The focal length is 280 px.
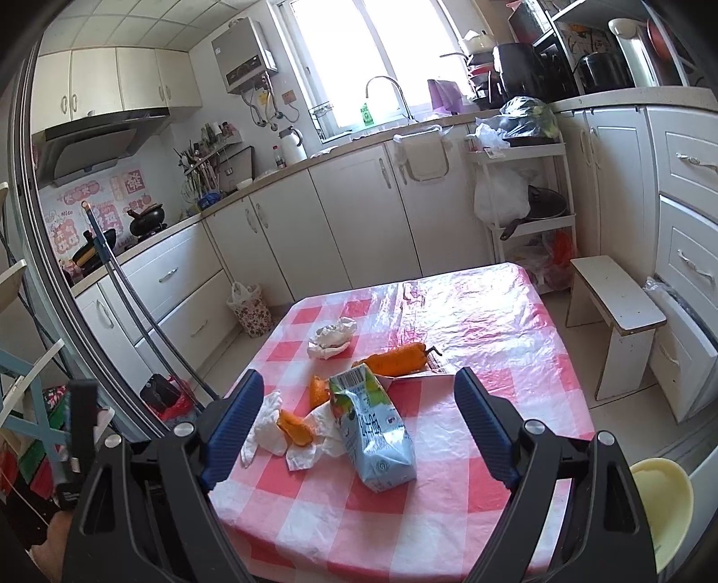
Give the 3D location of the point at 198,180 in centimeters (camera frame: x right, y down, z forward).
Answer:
(-118.5, -88.8, 164.3)

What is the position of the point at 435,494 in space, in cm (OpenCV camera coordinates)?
(6.6, 16.9, 19.0)

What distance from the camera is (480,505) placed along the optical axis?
16.4 centimetres

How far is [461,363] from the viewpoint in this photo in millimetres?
324

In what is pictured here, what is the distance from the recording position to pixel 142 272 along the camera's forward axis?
1007 millimetres

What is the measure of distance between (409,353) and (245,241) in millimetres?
1359

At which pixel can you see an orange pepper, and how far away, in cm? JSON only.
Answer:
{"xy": [397, 359], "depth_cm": 33.7}

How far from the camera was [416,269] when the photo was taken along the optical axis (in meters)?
1.30

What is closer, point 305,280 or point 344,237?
point 344,237

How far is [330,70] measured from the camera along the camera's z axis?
1363mm

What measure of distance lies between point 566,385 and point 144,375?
1401 millimetres

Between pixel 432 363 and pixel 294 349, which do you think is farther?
pixel 294 349

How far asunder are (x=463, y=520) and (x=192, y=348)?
1.44m

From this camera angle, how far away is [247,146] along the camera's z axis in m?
1.62

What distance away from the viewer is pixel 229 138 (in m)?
1.54

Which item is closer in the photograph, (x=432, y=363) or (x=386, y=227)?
(x=432, y=363)

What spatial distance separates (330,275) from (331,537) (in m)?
1.31

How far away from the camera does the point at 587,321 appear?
2.404 feet
